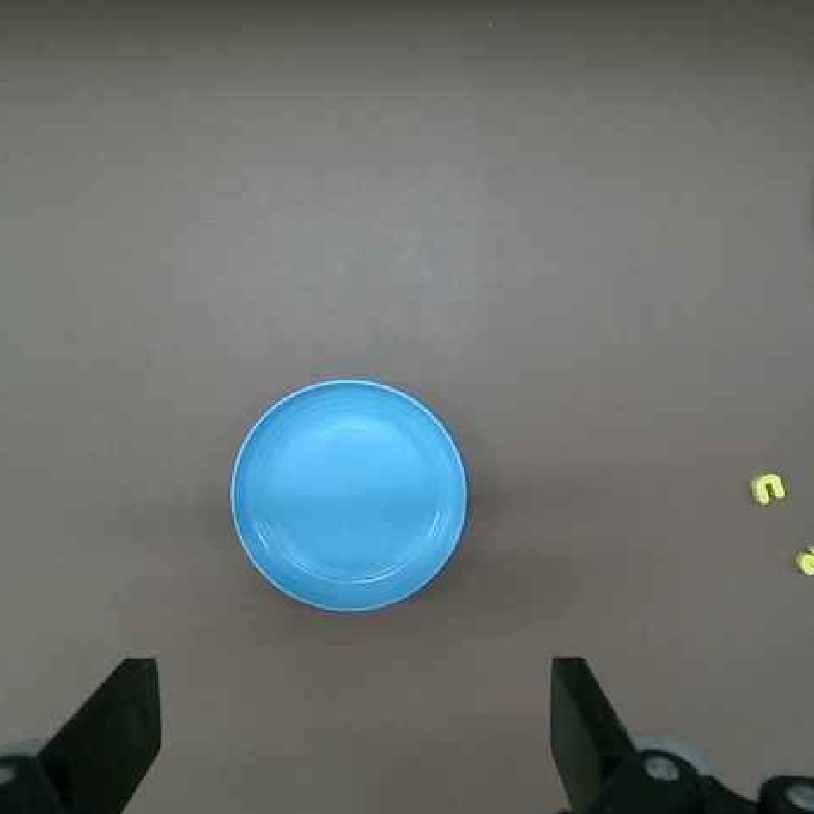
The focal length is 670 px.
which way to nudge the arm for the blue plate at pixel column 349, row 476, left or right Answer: left
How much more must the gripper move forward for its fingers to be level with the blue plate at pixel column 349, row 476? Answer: I'd say 41 cm.
